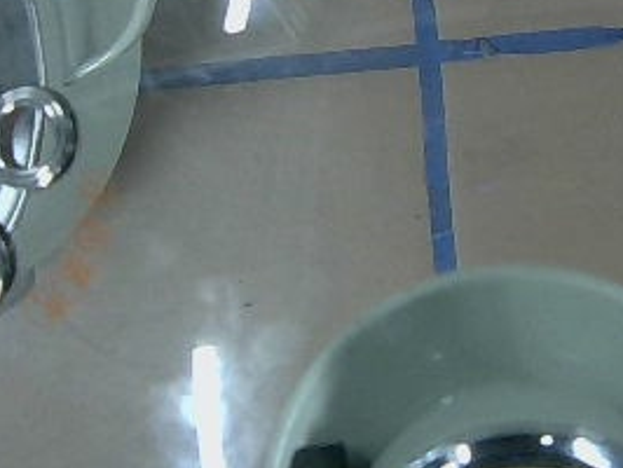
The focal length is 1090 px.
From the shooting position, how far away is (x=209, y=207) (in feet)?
1.649

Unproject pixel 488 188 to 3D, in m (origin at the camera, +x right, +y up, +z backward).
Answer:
(0.079, 0.020, -0.486)

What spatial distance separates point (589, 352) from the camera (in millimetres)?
152

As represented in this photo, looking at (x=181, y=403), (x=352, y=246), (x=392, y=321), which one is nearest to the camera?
(x=392, y=321)

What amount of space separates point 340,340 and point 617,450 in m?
0.046

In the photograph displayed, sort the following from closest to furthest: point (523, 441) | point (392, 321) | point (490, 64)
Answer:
point (523, 441), point (392, 321), point (490, 64)

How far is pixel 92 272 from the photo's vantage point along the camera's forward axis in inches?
20.38

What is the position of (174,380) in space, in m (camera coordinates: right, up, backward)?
(-0.063, -0.068, -0.530)

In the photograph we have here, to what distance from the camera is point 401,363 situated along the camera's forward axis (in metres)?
0.158

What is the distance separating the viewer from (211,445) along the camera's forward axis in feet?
1.767

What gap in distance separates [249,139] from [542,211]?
0.136 m

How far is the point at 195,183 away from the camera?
500mm

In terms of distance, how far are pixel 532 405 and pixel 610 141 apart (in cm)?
35.4

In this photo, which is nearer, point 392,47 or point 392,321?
point 392,321

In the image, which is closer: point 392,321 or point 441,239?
point 392,321

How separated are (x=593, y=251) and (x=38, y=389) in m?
0.267

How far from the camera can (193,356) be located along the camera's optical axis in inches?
20.69

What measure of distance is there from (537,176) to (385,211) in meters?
0.071

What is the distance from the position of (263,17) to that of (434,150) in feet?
0.314

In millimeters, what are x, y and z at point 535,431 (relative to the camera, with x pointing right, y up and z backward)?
(27, -24, -134)

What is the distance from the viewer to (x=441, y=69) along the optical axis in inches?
18.59

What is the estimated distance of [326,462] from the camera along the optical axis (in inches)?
6.07

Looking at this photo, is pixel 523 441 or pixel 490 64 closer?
pixel 523 441
